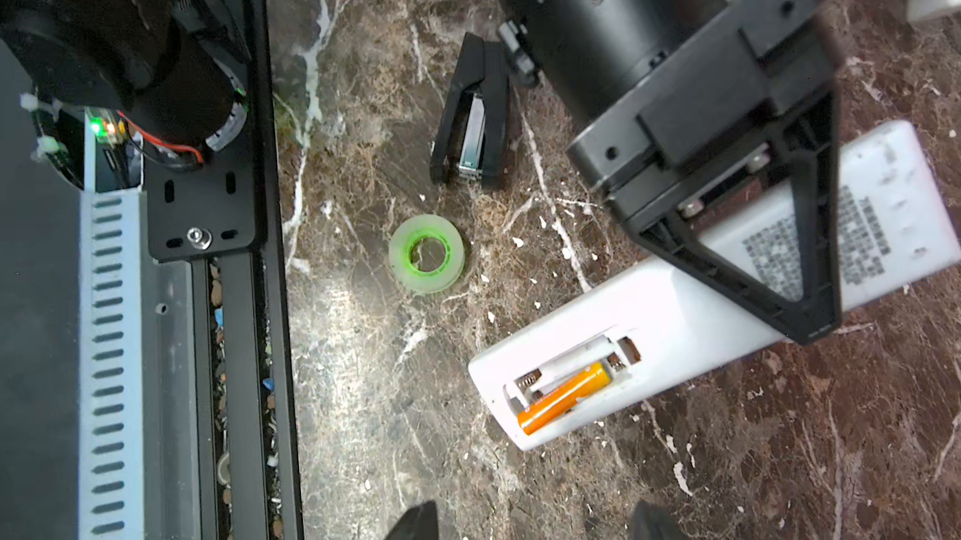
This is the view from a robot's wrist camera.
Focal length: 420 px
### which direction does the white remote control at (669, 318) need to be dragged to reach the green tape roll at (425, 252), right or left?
left

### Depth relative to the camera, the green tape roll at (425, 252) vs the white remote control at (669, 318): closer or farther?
farther

